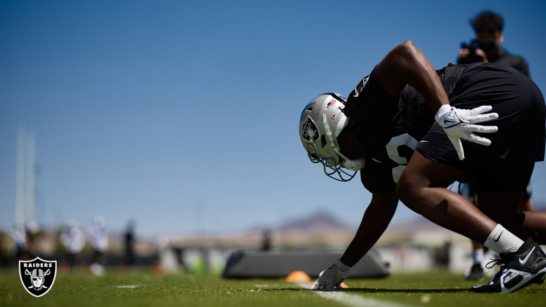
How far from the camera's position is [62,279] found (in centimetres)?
786

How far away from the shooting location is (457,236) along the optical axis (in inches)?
3093

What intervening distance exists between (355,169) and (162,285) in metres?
2.95

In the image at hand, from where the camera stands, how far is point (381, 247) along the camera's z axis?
52.5 m

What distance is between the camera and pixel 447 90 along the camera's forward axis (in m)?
3.55

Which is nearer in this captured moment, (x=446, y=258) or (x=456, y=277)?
(x=456, y=277)

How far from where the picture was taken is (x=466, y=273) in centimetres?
745

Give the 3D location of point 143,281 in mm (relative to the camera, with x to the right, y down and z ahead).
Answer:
(-1758, 1729, 7332)

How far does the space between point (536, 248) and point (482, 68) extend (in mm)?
1173

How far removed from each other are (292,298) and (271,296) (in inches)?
10.6

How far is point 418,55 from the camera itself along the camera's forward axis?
338 cm

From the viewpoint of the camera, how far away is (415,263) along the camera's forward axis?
139 ft

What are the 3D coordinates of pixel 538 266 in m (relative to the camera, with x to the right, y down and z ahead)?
(1.53, 0.65, 3.11)

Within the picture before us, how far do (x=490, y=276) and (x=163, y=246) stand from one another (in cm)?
2799

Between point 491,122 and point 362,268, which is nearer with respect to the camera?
point 491,122

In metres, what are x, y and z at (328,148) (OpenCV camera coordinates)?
(0.40, -0.04, 3.87)

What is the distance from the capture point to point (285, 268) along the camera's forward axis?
811cm

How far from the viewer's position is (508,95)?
10.9 ft

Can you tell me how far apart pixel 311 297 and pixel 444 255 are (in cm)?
3787

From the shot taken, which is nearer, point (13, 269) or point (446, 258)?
point (13, 269)

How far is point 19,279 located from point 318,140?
6.64 metres

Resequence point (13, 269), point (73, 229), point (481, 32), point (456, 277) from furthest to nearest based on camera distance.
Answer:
point (13, 269) → point (73, 229) → point (456, 277) → point (481, 32)

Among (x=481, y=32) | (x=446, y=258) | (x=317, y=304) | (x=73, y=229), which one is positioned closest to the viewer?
(x=317, y=304)
